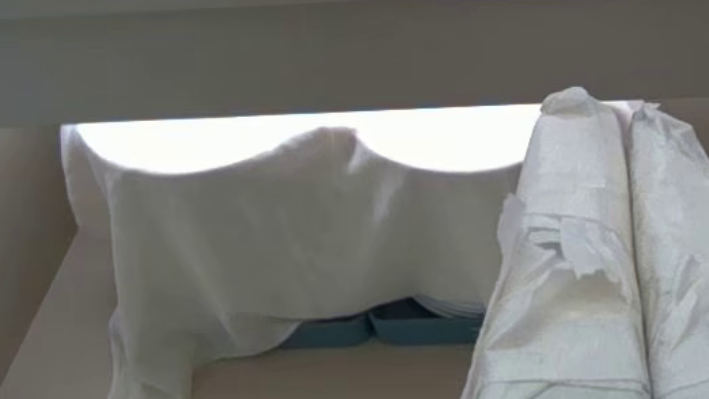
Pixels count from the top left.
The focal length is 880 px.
- farther from viewpoint the spot at (x=333, y=327) vs the spot at (x=484, y=129): spot at (x=333, y=327)
- farther from viewpoint the spot at (x=226, y=344) vs the spot at (x=287, y=178): spot at (x=226, y=344)
- farther from viewpoint the spot at (x=220, y=25) vs the spot at (x=265, y=308): spot at (x=265, y=308)
- camera range to the spot at (x=323, y=390) (centimetres): 88.8
- the spot at (x=333, y=327) / the spot at (x=220, y=25) distance (centimetres): 44.5
- the spot at (x=484, y=129) ↔ the spot at (x=226, y=344) distance (centimetres): 35.8
